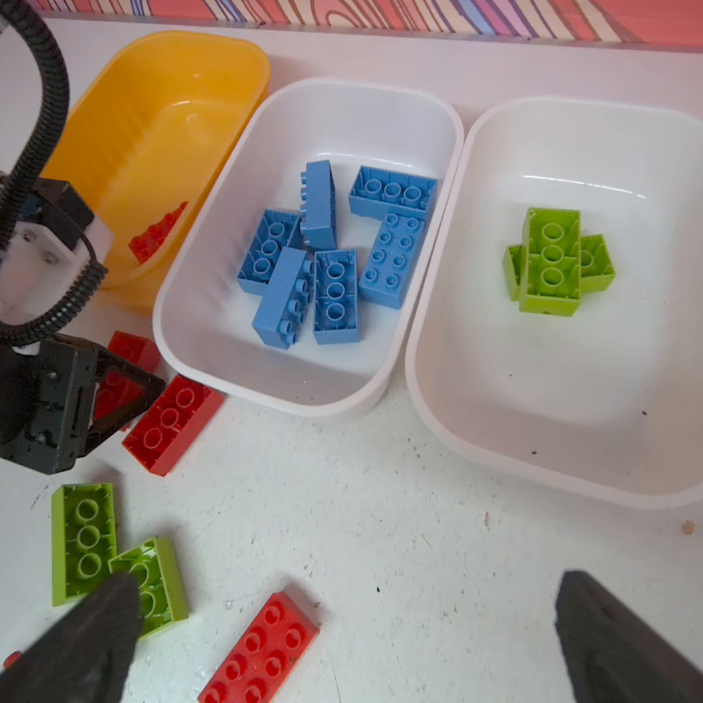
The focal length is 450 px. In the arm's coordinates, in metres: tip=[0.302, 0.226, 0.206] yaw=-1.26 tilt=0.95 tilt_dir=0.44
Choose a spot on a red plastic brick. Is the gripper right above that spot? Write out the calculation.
Red plastic brick: at (235, 697)
Spot straight below the gripper: (394, 586)
Gap right in the picture ~ -0.086 m
Gap up in the picture ~ -0.049 m
Picture right, in the arm's axes = (cos(yaw), sin(yaw)) = (cos(-1.26), sin(-1.26)) = (0.306, -0.952)
Picture up, in the arm's axes = (-sin(yaw), cos(yaw)) = (0.952, 0.306)
Move = gap right * picture right + gap up * picture up = -0.086 * (0.306, -0.952) + (-0.049) * (0.952, 0.306) = (-0.073, 0.067) m
Target = tip + move = (0.302, 0.226) + (-0.073, 0.067) = (0.229, 0.293) m
Length of the move = sqrt((-0.073)**2 + 0.067**2) = 0.099 m
Lined up (within 0.02 m)? 0.099 >= 0.02, so no
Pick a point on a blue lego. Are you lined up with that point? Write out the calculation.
Blue lego: at (280, 315)
Spot straight below the gripper: (394, 586)
Gap right in the picture ~ -0.067 m
Gap up in the picture ~ 0.156 m
Picture right, in the arm's axes = (cos(yaw), sin(yaw)) = (cos(-1.26), sin(-1.26)) = (0.306, -0.952)
Picture up, in the arm's axes = (-sin(yaw), cos(yaw)) = (0.952, 0.306)
Move = gap right * picture right + gap up * picture up = -0.067 * (0.306, -0.952) + 0.156 * (0.952, 0.306) = (0.128, 0.112) m
Target = tip + move = (0.302, 0.226) + (0.128, 0.112) = (0.430, 0.338) m
Length of the move = sqrt(0.128**2 + 0.112**2) = 0.170 m
Lined up (within 0.02 m)? 0.170 >= 0.02, so no
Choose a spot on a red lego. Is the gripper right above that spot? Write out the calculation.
Red lego: at (128, 390)
Spot straight below the gripper: (394, 586)
Gap right in the picture ~ -0.176 m
Gap up in the picture ~ 0.114 m
Picture right, in the arm's axes = (cos(yaw), sin(yaw)) = (cos(-1.26), sin(-1.26)) = (0.306, -0.952)
Picture up, in the arm's axes = (-sin(yaw), cos(yaw)) = (0.952, 0.306)
Move = gap right * picture right + gap up * picture up = -0.176 * (0.306, -0.952) + 0.114 * (0.952, 0.306) = (0.055, 0.202) m
Target = tip + move = (0.302, 0.226) + (0.055, 0.202) = (0.357, 0.428) m
Length of the move = sqrt(0.055**2 + 0.202**2) = 0.209 m
Lined up (within 0.02 m)? 0.209 >= 0.02, so no
